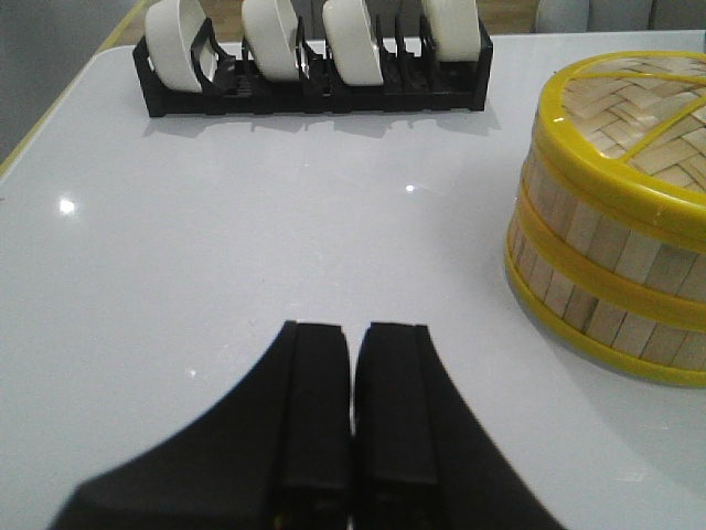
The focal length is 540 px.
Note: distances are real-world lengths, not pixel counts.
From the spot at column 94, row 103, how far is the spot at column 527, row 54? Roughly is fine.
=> 0.59m
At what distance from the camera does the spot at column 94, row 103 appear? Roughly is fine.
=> 0.69m
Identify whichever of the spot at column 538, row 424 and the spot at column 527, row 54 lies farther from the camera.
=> the spot at column 527, row 54
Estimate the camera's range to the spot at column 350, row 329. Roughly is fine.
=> 0.41m
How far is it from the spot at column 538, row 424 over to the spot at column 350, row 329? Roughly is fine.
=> 0.14m
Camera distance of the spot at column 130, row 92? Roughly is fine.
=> 0.71m
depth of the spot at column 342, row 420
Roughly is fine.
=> 0.09m
